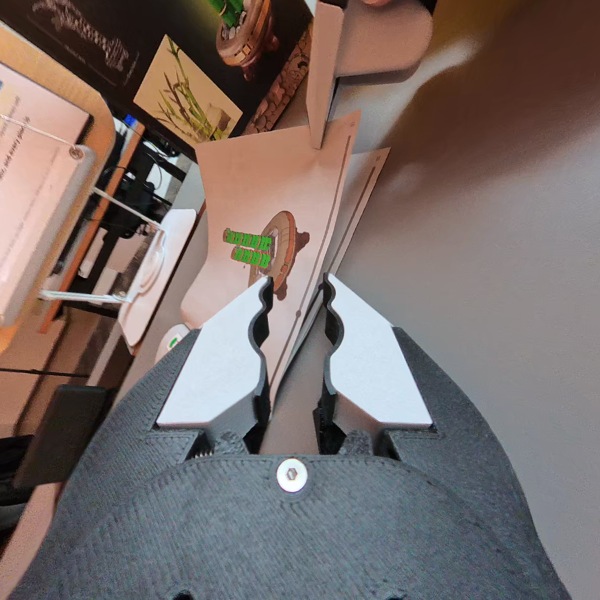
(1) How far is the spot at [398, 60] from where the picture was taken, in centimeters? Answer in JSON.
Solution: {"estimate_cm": 13.4}
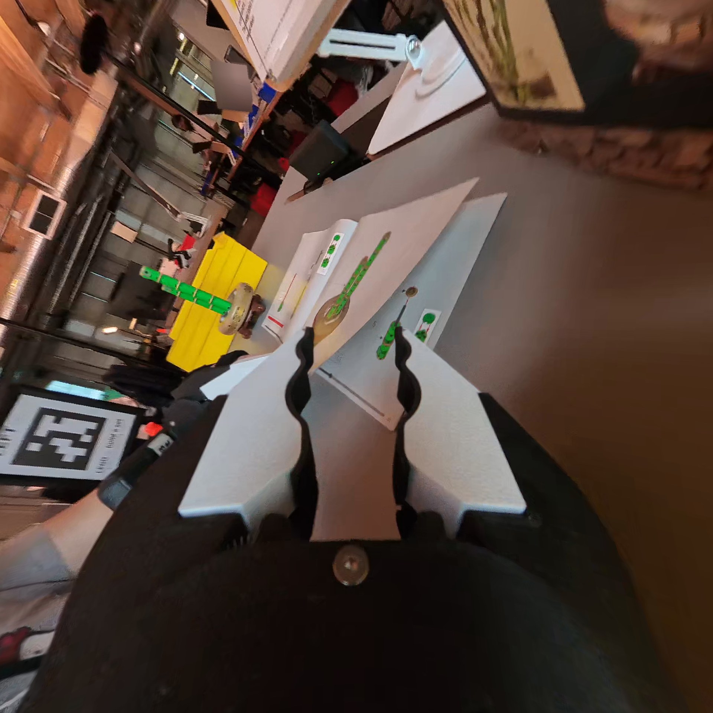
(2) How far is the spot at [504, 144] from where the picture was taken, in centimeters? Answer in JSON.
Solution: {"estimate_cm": 21.5}
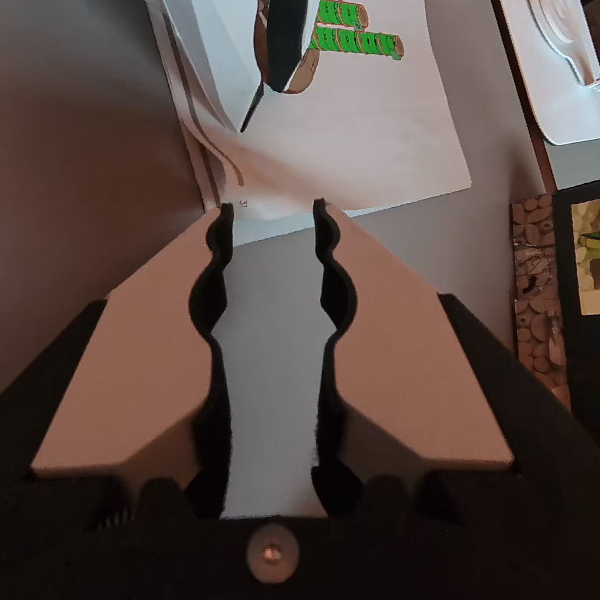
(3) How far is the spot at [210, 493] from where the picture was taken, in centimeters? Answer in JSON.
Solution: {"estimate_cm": 14.9}
